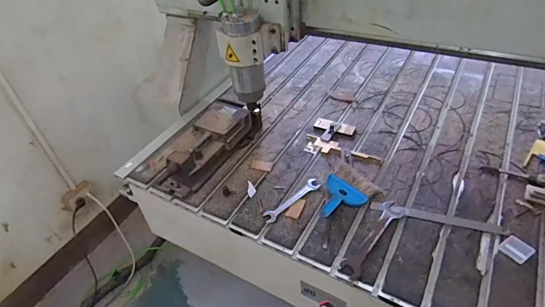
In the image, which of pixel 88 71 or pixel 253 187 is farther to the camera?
pixel 88 71

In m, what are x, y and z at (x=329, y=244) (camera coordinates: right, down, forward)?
(0.138, 0.223, 0.897)

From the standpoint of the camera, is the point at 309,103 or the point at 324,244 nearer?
the point at 324,244

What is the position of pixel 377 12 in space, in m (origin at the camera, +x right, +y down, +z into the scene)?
(0.272, -0.365, 0.951)

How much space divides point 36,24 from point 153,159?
721 millimetres

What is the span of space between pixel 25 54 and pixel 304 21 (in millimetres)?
1055

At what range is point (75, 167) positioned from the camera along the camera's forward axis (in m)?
1.63

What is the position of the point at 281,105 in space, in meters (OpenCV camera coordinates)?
(0.036, -0.180, 1.370)

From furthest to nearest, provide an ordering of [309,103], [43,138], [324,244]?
[43,138] → [309,103] → [324,244]

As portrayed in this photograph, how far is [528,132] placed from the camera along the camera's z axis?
1.12 meters

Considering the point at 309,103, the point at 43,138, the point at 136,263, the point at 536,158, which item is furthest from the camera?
the point at 136,263

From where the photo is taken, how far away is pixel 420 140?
3.779ft

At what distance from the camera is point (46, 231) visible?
1.61 metres

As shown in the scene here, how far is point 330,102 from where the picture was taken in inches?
53.37

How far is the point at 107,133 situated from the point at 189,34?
68.4 cm

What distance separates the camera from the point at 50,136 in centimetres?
151.5

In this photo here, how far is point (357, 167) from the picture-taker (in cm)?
108.1

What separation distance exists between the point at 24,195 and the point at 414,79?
1.64 meters

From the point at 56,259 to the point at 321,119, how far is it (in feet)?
4.48

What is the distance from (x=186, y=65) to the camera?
4.423 feet

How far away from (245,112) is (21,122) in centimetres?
91.9

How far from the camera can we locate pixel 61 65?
4.818ft

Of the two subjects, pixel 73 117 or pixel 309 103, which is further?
pixel 73 117
